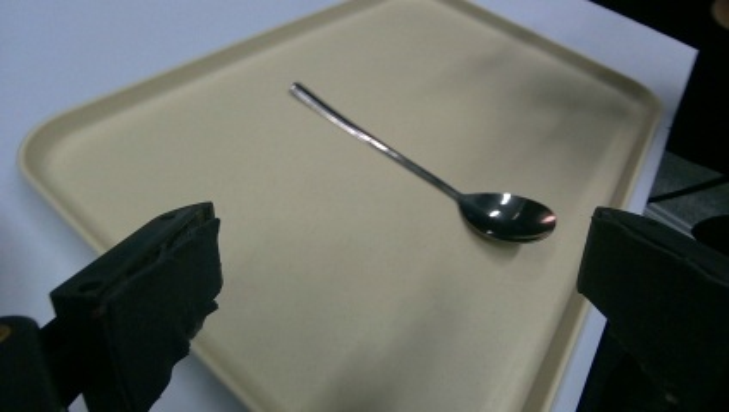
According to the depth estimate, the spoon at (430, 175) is 224 millimeters from the camera.
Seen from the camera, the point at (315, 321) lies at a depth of 160 millimeters.
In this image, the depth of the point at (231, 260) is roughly 171 millimeters.
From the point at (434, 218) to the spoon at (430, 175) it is 30 millimeters.
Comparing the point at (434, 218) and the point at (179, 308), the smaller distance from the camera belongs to the point at (179, 308).
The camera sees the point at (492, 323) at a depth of 173 millimeters.
